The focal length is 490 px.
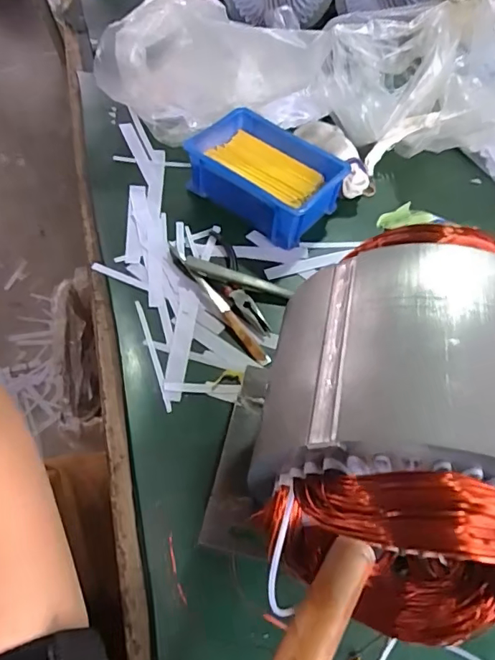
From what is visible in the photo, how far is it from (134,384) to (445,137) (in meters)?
0.419

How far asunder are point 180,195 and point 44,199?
1.428 meters

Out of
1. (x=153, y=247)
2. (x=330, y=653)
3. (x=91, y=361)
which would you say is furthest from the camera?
(x=91, y=361)

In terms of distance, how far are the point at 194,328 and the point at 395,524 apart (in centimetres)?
28.6

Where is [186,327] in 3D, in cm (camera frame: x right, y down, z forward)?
(-5.3, -0.2, 43.0)

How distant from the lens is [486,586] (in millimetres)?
238

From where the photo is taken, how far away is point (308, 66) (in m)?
0.503

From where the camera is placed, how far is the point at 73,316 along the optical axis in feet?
3.599

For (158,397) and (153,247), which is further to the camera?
(153,247)

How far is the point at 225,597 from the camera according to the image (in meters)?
0.314

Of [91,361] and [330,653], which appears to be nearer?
[330,653]

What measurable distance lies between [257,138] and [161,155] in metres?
0.114

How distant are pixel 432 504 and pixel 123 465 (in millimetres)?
256

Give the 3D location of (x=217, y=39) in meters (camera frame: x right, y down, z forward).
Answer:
(-0.030, -0.288, 0.487)

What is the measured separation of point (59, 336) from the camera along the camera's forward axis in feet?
3.451

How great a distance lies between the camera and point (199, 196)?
0.520 m

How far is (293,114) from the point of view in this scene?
24.24 inches

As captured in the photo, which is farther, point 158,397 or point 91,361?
point 91,361

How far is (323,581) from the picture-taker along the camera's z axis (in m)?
0.242

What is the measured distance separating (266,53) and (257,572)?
470 millimetres

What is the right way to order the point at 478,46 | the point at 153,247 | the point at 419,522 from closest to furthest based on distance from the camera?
the point at 419,522 → the point at 153,247 → the point at 478,46

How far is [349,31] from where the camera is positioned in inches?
21.95

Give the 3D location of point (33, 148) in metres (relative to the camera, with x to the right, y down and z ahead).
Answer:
(-0.763, -0.648, 1.746)
